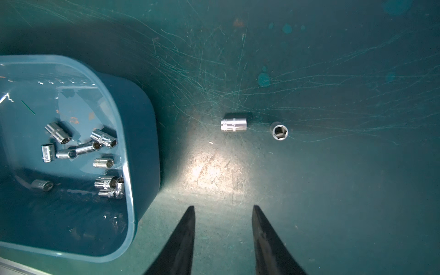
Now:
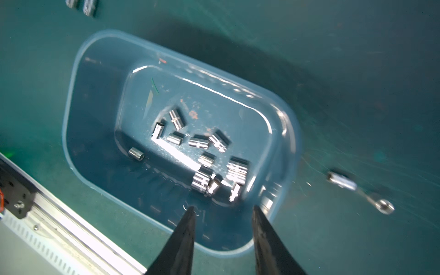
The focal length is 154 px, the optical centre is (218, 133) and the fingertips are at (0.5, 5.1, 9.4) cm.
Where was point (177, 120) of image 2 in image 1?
[57, 132]
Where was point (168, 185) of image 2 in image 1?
[85, 204]
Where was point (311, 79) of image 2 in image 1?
[162, 27]
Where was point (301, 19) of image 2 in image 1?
out of view
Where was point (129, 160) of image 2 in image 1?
[41, 195]
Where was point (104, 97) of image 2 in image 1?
out of view
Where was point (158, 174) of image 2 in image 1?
[70, 196]
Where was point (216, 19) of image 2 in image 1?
[48, 9]
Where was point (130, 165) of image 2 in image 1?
[46, 199]
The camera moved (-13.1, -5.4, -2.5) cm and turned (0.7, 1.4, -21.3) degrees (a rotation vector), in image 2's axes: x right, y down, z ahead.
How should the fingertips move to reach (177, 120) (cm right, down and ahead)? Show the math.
Same point in image 1: (57, 132)
Lens distortion: small
With the camera's turn undone = (57, 132) rotated by (-0.7, -1.4, 21.3) degrees = (61, 73)
Disparity in x = 61 - 177 = -116 px
Pixels from centre = 61 - 218 = -157 px
Depth = (focal length * move right - pixels from centre * move ahead) / disparity = (154 * (-13.1) - (-157) * (-2.5)) / (-116) = (-2017.4 - 392.5) / (-116) = -2409.9 / (-116) = 20.8 cm
Right of the camera: about -5.5 cm
Down from the camera: about -1.6 cm
From the fingertips = (right, down, depth) - fingertips = (-5.5, -1.6, 20.8) - (0.5, 5.1, 9.4) = (-6.0, -6.7, 11.4) cm
Is that point where the fingertips would close? no
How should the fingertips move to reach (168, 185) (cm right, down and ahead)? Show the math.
Same point in image 1: (85, 204)
Lens distortion: small
With the camera's turn undone = (85, 204) rotated by (-0.7, -1.4, 21.3) degrees = (60, 152)
Disparity in x = 60 - 168 = -108 px
Pixels from centre = 60 - 218 = -158 px
Depth = (focal length * move right - pixels from centre * move ahead) / disparity = (154 * (-13.1) - (-158) * (-2.5)) / (-108) = (-2017.4 - 395) / (-108) = -2412.4 / (-108) = 22.3 cm
Right of the camera: about -7.3 cm
Down from the camera: about 7.1 cm
From the fingertips = (right, down, depth) - fingertips = (-7.3, 7.1, 22.3) - (0.5, 5.1, 9.4) = (-7.8, 2.0, 12.9) cm
Is that point where the fingertips would close? no
